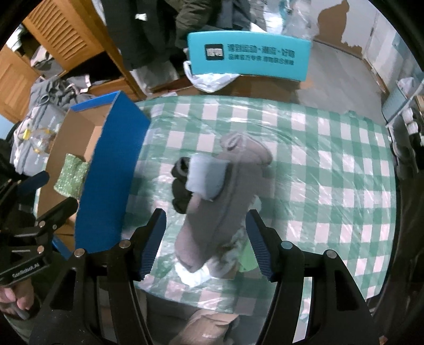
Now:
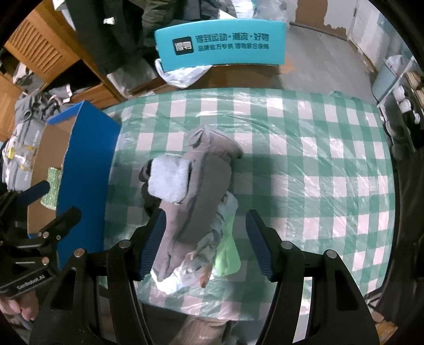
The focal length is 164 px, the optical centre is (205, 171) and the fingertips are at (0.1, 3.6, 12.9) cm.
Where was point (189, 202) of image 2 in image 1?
[225, 199]
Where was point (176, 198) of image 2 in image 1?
[212, 195]
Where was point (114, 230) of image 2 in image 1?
[135, 223]
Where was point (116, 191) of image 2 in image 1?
[141, 184]
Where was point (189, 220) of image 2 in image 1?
[225, 215]
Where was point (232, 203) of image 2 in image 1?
[257, 205]
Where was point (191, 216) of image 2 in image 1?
[227, 212]
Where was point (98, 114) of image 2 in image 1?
[132, 106]
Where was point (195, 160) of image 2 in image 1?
[232, 161]
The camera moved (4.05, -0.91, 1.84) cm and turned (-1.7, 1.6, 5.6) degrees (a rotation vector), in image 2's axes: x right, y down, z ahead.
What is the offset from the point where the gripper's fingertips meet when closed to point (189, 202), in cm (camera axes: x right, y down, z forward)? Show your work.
Match in image 1: (225, 199)
Lens distortion: small
With the camera's turn undone = (225, 199) rotated by (1.7, -1.6, -5.6) degrees = (223, 192)
Parallax in x = 223 - 189 = 34 px
Pixels from centre = 223 - 205 = 18 px
Depth = (focal length · move right - pixels from centre · move ahead) / parallax = (164 · 4.05 - 18 · 1.84) / 34 = (664.2 - 33.12) / 34 = 631.08 / 34 = 18.6 cm
Right of the camera = (x - centre x) · depth / focal length = (189 - 205) · 18.6 / 164 = -1.8 cm
Down from the camera = (y - centre y) · depth / focal length = (202 - 171) · 18.6 / 164 = 3.5 cm
Offset = (right, down, depth) - fingertips = (-1.8, 3.5, 18.6) - (0.1, 3.6, 12.9) = (-1.9, -0.1, 5.7) cm
Would the fingertips close on that exact spot? no
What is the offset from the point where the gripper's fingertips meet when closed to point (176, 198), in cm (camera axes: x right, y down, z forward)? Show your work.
Match in image 1: (212, 195)
Lens distortion: small
With the camera's turn undone = (212, 195) rotated by (1.7, -1.6, -5.6) degrees = (209, 189)
Parallax in x = 209 - 176 = 33 px
Pixels from centre = 209 - 205 = 4 px
Depth = (focal length · move right - pixels from centre · move ahead) / parallax = (164 · 4.05 - 4 · 1.84) / 33 = (664.2 - 7.36) / 33 = 656.84 / 33 = 19.9 cm
Right of the camera = (x - centre x) · depth / focal length = (176 - 205) · 19.9 / 164 = -3.5 cm
Down from the camera = (y - centre y) · depth / focal length = (198 - 171) · 19.9 / 164 = 3.3 cm
Offset = (right, down, depth) - fingertips = (-3.5, 3.3, 19.9) - (0.1, 3.6, 12.9) = (-3.6, -0.3, 7.0) cm
Would the fingertips close on that exact spot? no
